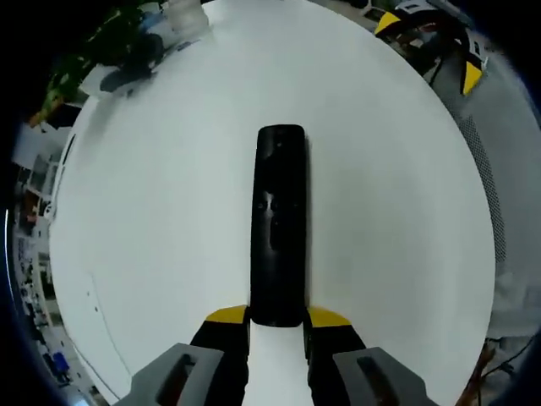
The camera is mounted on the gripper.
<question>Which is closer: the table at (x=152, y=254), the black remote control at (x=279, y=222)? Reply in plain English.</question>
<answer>Between the black remote control at (x=279, y=222) and the table at (x=152, y=254), the nearer to the camera turns out to be the black remote control.</answer>
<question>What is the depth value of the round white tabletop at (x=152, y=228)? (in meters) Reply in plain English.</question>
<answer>Looking through the camera, the round white tabletop at (x=152, y=228) is about 0.144 meters away.</answer>
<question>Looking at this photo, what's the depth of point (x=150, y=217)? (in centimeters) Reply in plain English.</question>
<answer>The distance between the lens and point (x=150, y=217) is 14.6 centimeters.</answer>
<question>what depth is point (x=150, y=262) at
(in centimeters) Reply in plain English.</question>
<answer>From the lens, point (x=150, y=262) is about 14.0 centimeters away.</answer>
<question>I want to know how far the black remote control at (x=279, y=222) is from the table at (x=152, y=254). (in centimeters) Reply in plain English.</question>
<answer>A straight line from the black remote control at (x=279, y=222) to the table at (x=152, y=254) would be 13.3 centimeters long.</answer>
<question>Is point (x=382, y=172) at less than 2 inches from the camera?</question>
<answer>no</answer>
